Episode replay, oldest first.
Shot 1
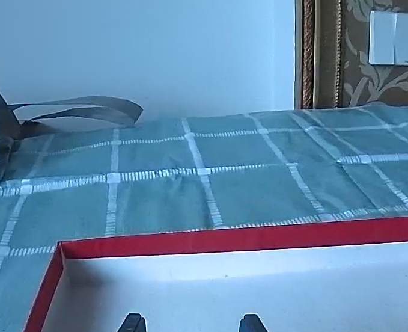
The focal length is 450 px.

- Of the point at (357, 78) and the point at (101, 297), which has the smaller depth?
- The point at (101, 297).
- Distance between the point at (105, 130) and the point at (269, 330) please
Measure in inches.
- 15.4 in.
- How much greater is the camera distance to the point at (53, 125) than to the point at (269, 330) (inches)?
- 12.9 in.
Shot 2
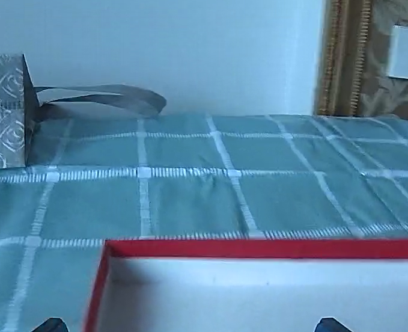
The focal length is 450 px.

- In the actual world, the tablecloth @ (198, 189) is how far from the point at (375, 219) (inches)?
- 6.7 in.
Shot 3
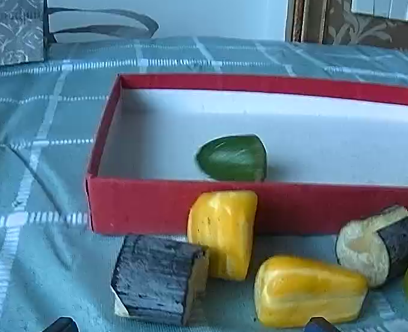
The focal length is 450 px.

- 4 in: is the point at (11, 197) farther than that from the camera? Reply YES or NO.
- YES.
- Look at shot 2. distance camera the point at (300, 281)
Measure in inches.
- 11.8 in.
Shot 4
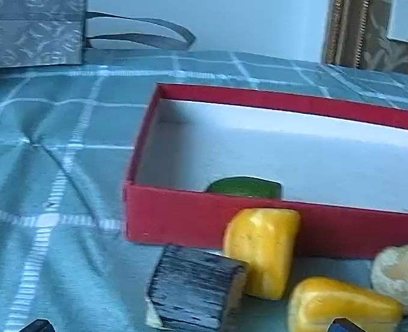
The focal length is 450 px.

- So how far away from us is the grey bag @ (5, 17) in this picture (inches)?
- 19.5 in.
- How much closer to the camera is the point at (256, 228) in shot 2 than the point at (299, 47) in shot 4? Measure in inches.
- 17.9 in.
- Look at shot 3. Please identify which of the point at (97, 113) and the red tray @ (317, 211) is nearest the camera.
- The red tray @ (317, 211).
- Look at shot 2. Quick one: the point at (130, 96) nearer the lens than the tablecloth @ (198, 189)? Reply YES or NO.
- NO.
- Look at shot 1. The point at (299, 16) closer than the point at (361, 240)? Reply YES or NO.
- NO.
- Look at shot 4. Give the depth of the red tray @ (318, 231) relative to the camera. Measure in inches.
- 8.7 in.
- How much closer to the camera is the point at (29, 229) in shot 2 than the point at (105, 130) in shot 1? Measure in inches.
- 8.9 in.
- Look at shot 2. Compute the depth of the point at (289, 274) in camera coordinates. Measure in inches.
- 11.8 in.
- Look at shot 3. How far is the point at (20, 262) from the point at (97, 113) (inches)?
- 8.2 in.
